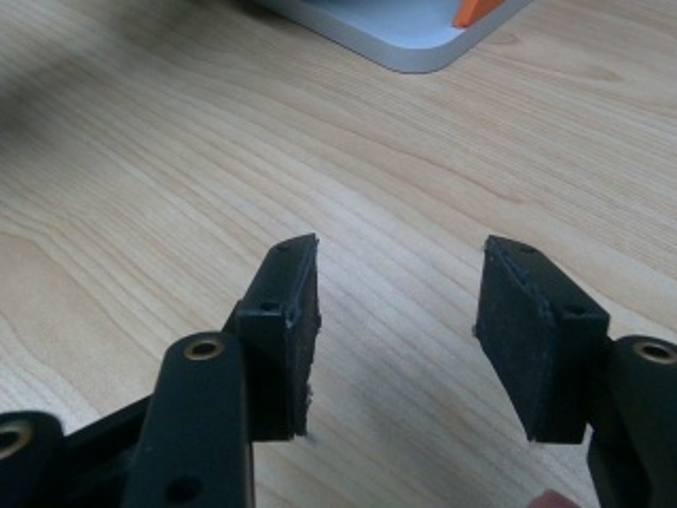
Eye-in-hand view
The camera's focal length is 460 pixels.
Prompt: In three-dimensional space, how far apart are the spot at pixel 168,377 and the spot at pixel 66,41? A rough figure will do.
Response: 24 cm

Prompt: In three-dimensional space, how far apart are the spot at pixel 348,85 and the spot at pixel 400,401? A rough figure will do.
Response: 14 cm

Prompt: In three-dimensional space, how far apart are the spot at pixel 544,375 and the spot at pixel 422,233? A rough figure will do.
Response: 9 cm

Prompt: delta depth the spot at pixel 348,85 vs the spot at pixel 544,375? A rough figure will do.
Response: 13 cm

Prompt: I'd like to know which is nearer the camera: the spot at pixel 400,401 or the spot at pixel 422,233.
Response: the spot at pixel 400,401

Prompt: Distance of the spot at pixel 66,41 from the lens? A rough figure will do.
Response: 23 cm

